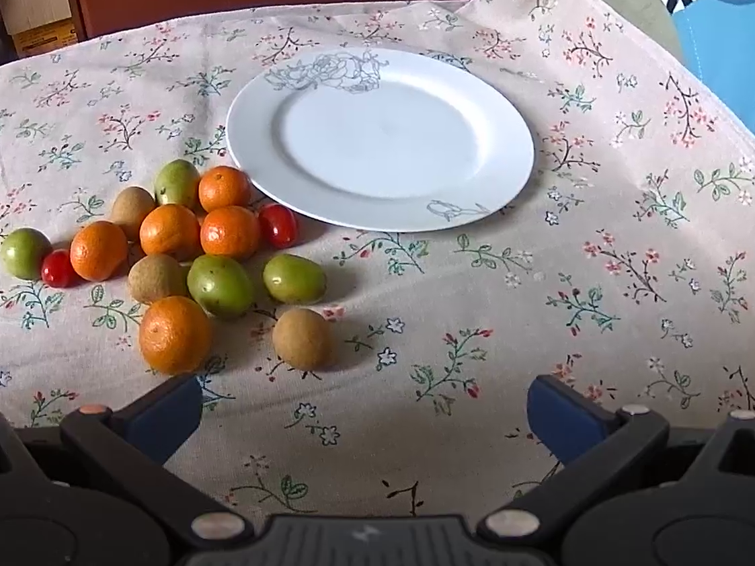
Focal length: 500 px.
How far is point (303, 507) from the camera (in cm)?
18.0
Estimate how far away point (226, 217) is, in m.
0.24
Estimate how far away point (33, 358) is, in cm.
20.8
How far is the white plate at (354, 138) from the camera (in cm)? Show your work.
Real size: about 19.9 cm
Edges: (226, 124), (534, 155)
Size in pixels = sqrt((534 - 226)^2 + (155 - 124)^2) = 310 px
Depth = focal length * real size / size in pixels = 500 * 19.9 / 310 = 32.1 cm
